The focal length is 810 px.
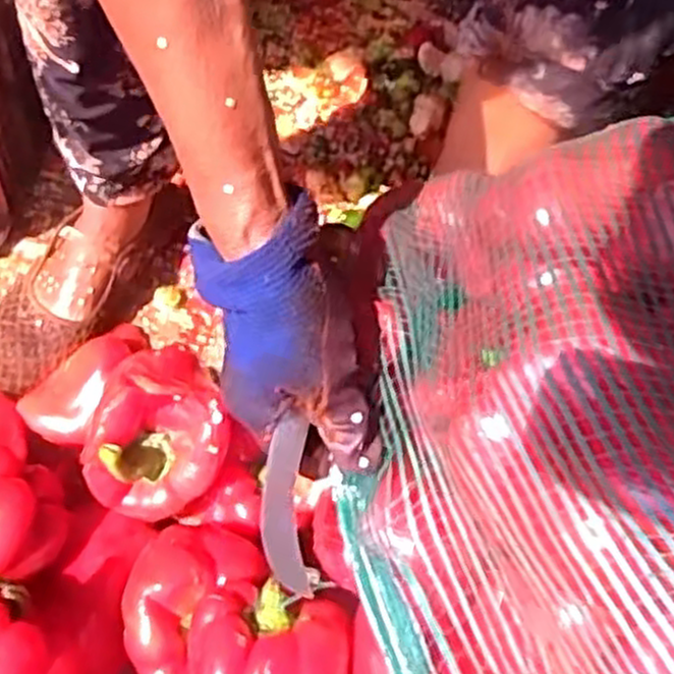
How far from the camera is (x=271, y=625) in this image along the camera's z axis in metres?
0.432

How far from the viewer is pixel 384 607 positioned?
397mm

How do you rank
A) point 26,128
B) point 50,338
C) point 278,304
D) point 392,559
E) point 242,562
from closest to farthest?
point 278,304
point 392,559
point 242,562
point 50,338
point 26,128

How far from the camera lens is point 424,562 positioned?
381mm

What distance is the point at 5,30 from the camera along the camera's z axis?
0.641 m

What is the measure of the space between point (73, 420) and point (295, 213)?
29.7 centimetres

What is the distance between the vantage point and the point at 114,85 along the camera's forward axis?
1.639ft

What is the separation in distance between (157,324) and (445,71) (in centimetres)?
41.6

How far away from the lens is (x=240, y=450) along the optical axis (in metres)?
0.563

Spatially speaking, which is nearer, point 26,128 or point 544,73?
point 544,73

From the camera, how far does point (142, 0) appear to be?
282mm

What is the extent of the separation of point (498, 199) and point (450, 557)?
169mm

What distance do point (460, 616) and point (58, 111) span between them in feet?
1.302

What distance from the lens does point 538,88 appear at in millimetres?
518

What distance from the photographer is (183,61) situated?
0.971ft

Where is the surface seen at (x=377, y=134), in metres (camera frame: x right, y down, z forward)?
(0.037, -0.203, 0.810)

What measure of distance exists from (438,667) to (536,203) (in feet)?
0.682

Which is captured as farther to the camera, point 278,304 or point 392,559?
point 392,559

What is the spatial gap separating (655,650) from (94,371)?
1.317 feet

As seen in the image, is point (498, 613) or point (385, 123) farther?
point (385, 123)

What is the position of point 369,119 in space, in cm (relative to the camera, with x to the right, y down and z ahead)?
(2.9, -22.1, 82.0)

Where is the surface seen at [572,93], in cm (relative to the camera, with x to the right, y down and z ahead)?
(14.0, -15.0, 51.1)

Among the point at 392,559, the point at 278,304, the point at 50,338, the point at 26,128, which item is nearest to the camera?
the point at 278,304
